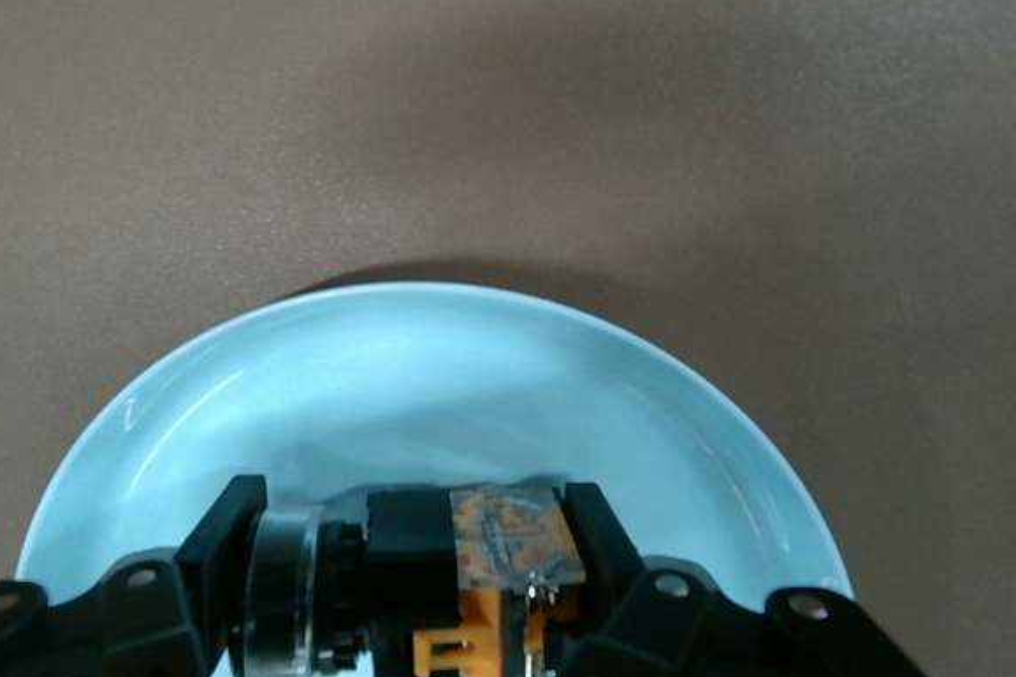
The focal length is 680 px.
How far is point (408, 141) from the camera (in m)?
0.146
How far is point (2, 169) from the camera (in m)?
0.152
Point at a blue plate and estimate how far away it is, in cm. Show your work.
Pixel: (419, 370)
Edges: (75, 441), (773, 448)
Size in pixels = sqrt((773 - 75)**2 + (448 - 441)**2) = 698 px
Physical size ~ 14.3 cm
Depth = focal length * physical size / size in pixels = 680 * 14.3 / 698 = 13.9 cm
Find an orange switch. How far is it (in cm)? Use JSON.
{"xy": [478, 581], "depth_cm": 12.1}
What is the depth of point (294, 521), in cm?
13.1
